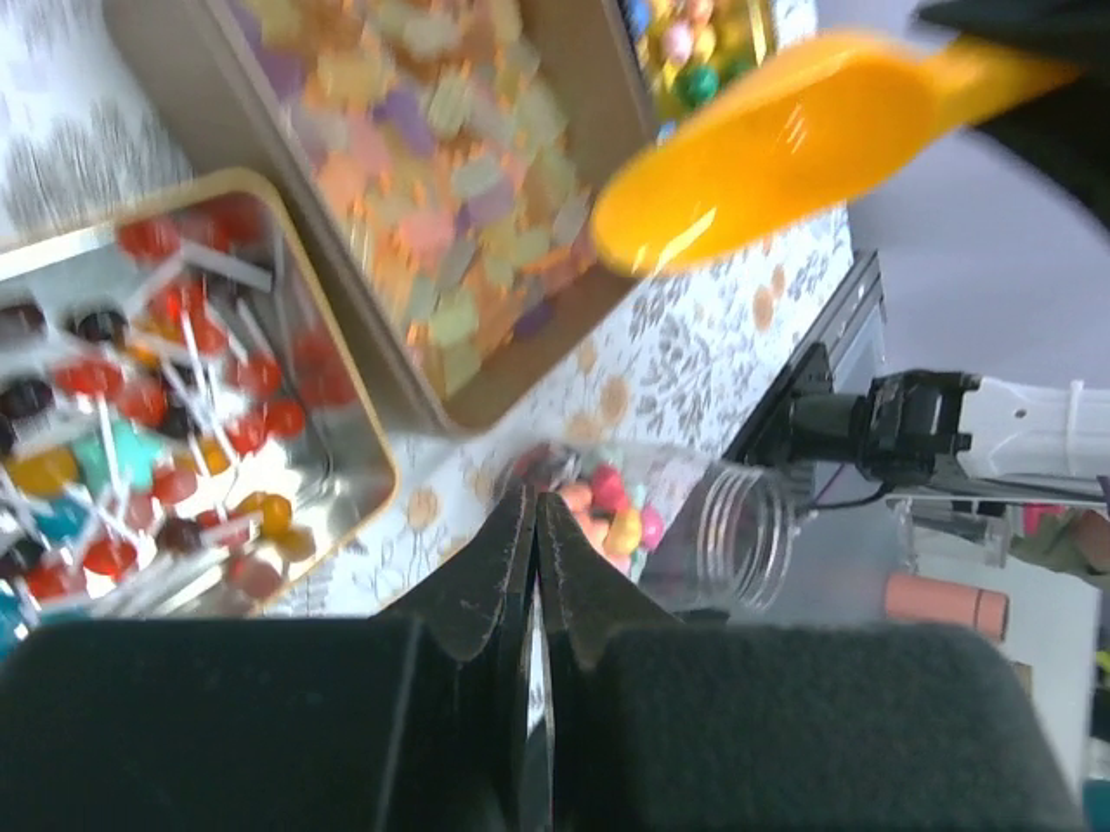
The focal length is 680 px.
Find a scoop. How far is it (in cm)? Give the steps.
Position in the image: (845, 104)
Opposite edges: (594, 236), (982, 42)
Size in the image = √((982 - 594)² + (236 - 42)²) = 434 px
Real size ≈ 14.7 cm
Distance = focal length · real size / size in the image = 680 · 14.7 / 434 = 23.0 cm
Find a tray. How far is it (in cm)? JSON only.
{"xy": [252, 364], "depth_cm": 23.7}
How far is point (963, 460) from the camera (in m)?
0.492
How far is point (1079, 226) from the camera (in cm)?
64.9
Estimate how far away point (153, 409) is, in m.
0.213
